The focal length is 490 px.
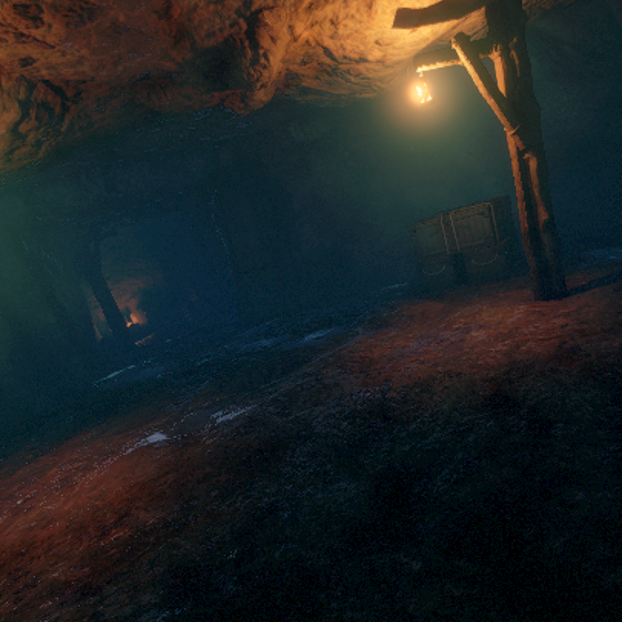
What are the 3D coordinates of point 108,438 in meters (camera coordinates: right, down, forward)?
(-3.32, 2.19, 8.54)

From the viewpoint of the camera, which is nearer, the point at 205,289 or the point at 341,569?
the point at 341,569

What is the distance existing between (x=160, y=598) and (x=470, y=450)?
9.27 ft

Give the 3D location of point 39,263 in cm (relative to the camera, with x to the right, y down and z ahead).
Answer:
(-743, -117, 1523)

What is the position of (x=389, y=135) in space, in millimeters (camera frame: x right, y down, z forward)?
(2426, -5029, 15060)

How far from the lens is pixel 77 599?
414cm

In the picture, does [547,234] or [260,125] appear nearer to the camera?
[547,234]

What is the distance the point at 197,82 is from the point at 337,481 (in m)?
6.84

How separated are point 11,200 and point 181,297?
10919 millimetres

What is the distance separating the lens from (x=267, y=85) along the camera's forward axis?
28.5 ft

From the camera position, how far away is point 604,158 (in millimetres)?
12395

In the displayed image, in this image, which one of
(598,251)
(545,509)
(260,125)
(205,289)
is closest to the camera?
(545,509)

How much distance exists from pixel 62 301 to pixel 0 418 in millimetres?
4300

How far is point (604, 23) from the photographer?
1040cm

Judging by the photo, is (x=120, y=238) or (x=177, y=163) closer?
(x=177, y=163)

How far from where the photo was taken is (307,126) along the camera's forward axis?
46.5 feet

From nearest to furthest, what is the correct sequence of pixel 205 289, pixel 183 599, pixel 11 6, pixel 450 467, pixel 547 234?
1. pixel 183 599
2. pixel 450 467
3. pixel 11 6
4. pixel 547 234
5. pixel 205 289

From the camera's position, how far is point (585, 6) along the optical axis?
1035 cm

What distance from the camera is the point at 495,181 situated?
48.0 feet

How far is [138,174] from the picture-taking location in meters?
14.9

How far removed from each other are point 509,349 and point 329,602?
182 inches

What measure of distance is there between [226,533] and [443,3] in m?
7.56

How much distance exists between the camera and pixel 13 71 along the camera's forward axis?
25.1 ft
